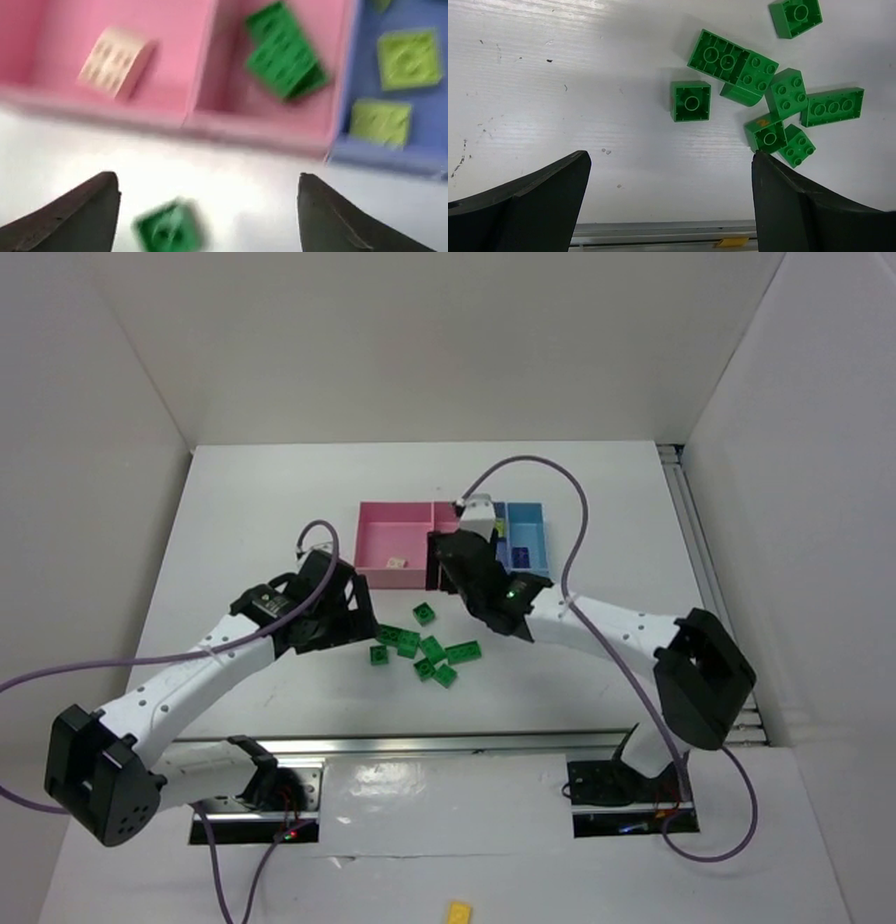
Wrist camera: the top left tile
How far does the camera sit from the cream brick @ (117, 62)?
30.1 cm.
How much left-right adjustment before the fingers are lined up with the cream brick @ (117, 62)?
Left: 6.5 cm.
